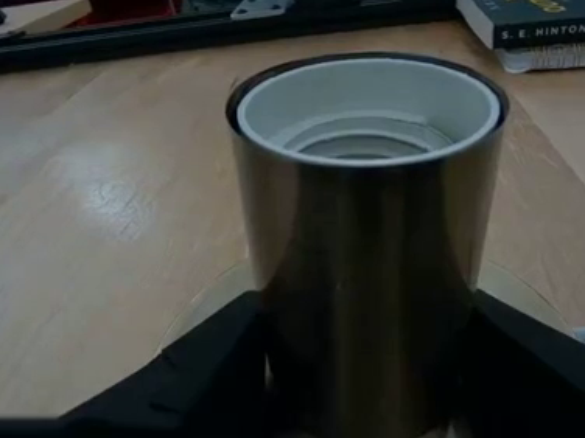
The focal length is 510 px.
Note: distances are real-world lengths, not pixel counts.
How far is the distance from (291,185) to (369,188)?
0.01 metres

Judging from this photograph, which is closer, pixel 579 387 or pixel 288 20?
pixel 579 387

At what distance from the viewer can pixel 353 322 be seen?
80 mm

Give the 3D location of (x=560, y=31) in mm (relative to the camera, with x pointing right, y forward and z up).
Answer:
(156, 284, 109)

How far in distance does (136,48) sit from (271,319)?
0.39 meters

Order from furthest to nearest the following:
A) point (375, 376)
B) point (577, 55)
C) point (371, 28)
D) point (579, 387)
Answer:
point (371, 28) → point (577, 55) → point (375, 376) → point (579, 387)

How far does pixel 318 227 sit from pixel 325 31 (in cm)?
37.6

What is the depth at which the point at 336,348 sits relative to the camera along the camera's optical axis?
8.3 cm

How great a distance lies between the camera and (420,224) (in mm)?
71

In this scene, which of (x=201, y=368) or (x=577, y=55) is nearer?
(x=201, y=368)

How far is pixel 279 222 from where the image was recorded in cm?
7.7

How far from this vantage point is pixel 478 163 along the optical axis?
0.07 m

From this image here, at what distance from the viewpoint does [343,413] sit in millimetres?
90

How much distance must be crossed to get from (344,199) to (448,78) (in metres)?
0.04

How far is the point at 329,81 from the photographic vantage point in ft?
0.31

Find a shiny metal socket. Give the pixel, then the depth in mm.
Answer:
[366,252], 73 mm

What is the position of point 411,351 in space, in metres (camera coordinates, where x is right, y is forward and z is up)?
(0.020, 0.083, -0.022)

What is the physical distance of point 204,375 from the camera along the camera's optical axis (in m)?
0.07
